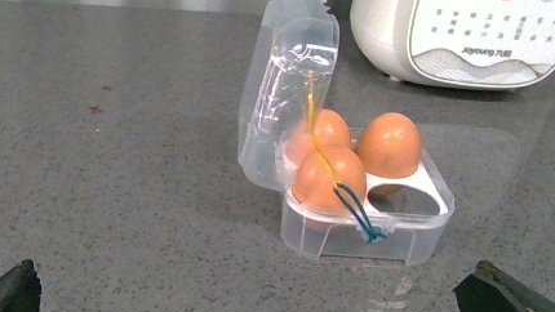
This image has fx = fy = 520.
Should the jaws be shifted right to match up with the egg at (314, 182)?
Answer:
yes
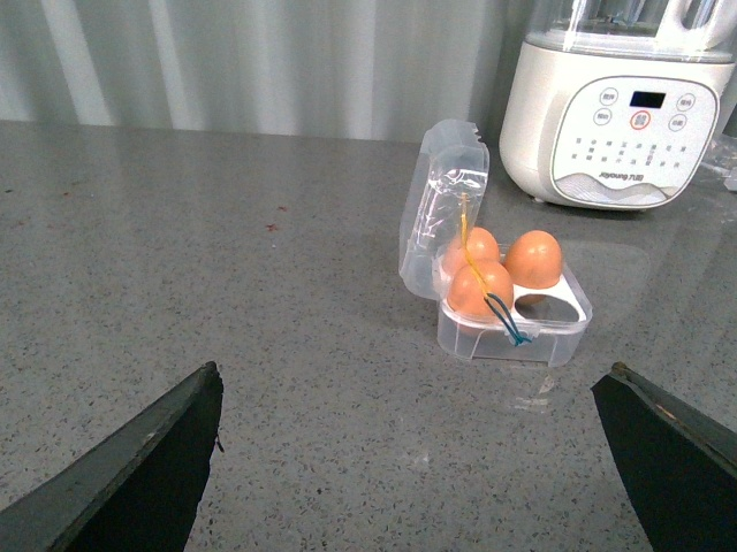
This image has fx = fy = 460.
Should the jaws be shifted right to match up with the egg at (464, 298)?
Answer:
yes
